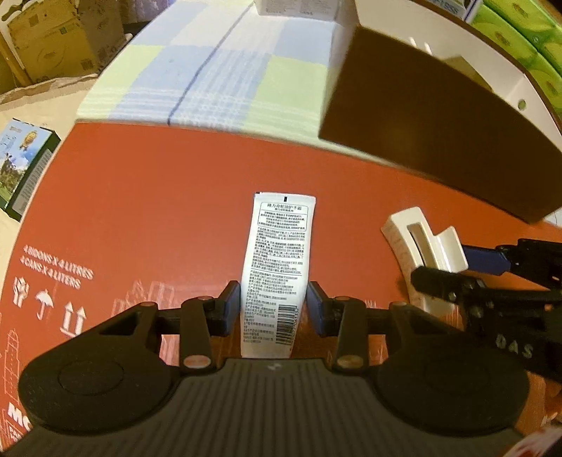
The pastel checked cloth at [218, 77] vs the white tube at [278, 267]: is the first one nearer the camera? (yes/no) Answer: no
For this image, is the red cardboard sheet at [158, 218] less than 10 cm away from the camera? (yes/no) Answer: no
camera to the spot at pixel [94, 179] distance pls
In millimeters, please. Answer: 194
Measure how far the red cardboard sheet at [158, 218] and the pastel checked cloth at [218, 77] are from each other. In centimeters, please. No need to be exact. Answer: 17
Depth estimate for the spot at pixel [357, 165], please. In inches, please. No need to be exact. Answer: 9
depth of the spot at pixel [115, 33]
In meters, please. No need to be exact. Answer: 0.70
